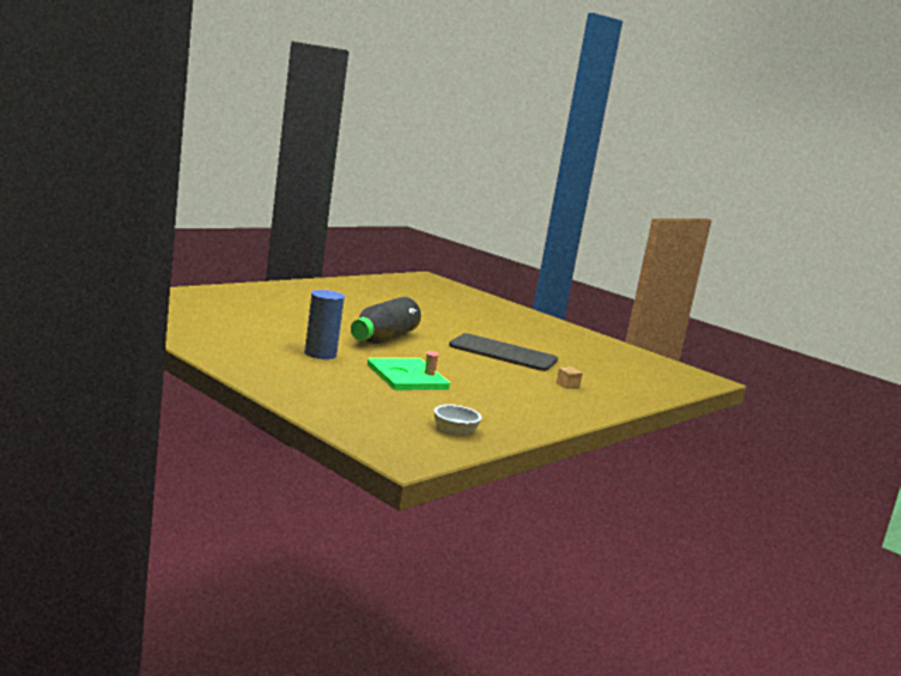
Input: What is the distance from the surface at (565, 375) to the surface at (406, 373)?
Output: roughly 9.0in
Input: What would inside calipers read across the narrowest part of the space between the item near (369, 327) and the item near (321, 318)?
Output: roughly 1.7in
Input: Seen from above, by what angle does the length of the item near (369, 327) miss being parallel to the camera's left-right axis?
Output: roughly 65°
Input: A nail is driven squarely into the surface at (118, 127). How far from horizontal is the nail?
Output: roughly 0°
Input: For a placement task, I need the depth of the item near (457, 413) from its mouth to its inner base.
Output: roughly 0.6in
